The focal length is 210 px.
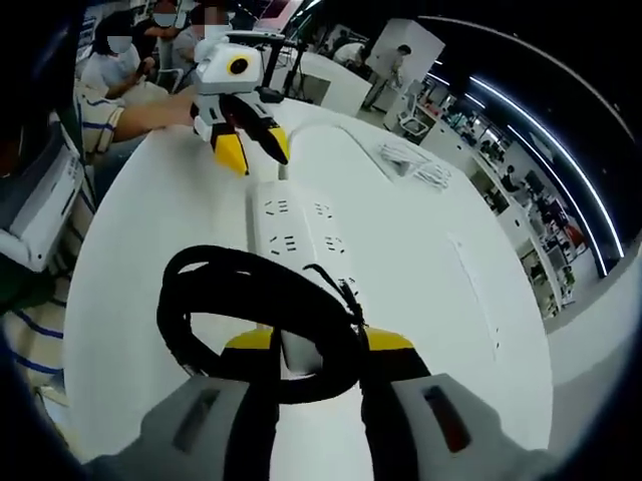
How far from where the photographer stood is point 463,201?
55.1 centimetres

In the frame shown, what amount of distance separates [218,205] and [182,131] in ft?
0.630

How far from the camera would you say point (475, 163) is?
1.997m

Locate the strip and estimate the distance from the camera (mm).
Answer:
(296,230), 206 mm

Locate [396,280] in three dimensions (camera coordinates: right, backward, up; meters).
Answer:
(0.096, -0.249, -0.052)

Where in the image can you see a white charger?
(299,353)

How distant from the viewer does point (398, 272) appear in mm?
258

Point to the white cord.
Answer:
(314,122)

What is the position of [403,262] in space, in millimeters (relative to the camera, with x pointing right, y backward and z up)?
(114, -273, -32)

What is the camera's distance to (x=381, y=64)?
10.143 ft

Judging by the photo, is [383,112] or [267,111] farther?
[383,112]

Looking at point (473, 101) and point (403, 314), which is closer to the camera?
point (403, 314)

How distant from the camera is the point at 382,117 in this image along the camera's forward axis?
136.40 inches

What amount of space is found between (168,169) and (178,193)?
0.173ft

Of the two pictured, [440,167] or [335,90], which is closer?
[440,167]

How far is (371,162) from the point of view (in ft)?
1.378

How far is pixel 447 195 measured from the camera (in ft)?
1.666

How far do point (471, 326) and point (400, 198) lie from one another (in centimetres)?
26.3

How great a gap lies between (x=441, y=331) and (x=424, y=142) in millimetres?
2956

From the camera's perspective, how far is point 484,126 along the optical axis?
10.939 feet
